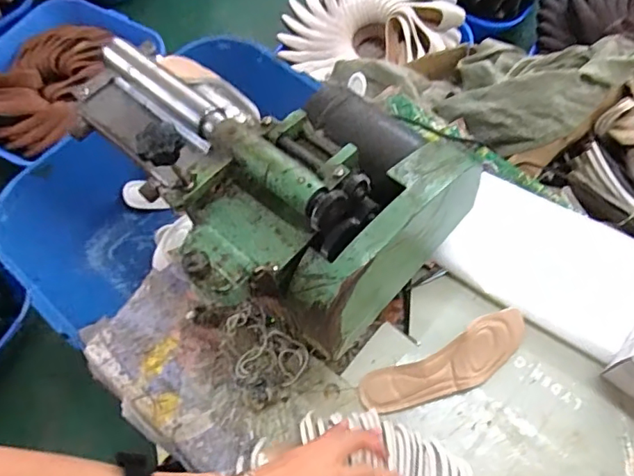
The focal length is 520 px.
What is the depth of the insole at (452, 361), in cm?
64.9
